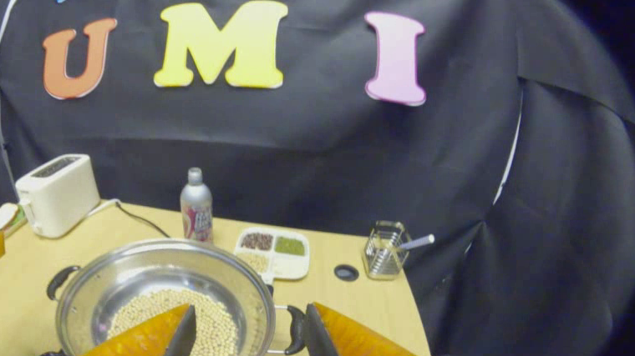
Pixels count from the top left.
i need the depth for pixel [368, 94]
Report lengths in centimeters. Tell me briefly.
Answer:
In this image, the depth of pixel [368, 94] is roughly 65.0 cm.
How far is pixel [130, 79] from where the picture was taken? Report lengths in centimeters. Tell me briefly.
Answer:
Along the camera's viewing axis, pixel [130, 79] is 55.5 cm out.
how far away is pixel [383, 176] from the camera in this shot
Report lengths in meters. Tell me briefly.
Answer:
Measured from the camera, pixel [383, 176] is 0.738 m away.
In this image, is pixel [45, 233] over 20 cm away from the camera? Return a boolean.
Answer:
True
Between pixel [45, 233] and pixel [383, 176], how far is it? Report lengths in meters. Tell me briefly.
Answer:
The estimated distance from pixel [45, 233] to pixel [383, 176] is 0.893 m.
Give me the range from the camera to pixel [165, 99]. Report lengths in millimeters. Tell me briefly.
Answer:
The distance between the lens and pixel [165, 99] is 596 mm.
